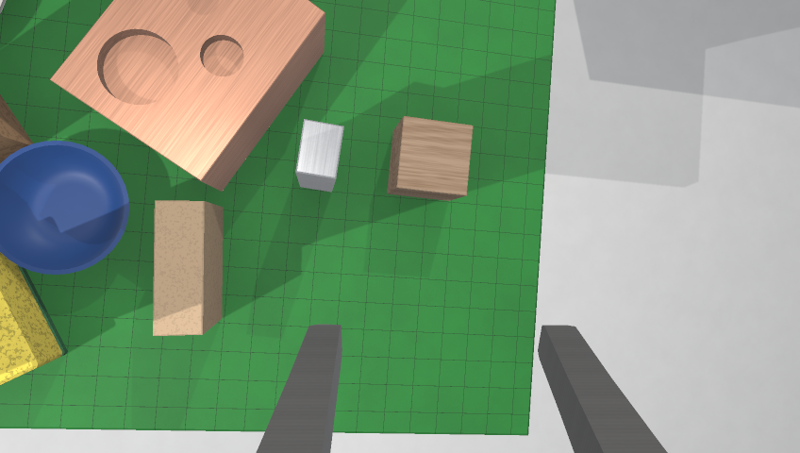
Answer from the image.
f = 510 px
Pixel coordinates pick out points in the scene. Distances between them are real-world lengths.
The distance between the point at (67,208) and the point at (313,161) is 189 mm.
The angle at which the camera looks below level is 81°.
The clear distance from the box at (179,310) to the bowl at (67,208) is 27 mm.
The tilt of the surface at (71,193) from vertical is 90°.
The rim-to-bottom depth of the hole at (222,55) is 9 mm.
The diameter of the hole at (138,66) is 45 mm.
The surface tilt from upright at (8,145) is 0°.
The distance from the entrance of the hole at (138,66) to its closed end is 9 mm.
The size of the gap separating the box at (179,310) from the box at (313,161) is 57 mm.
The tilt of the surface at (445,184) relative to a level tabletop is 0°.
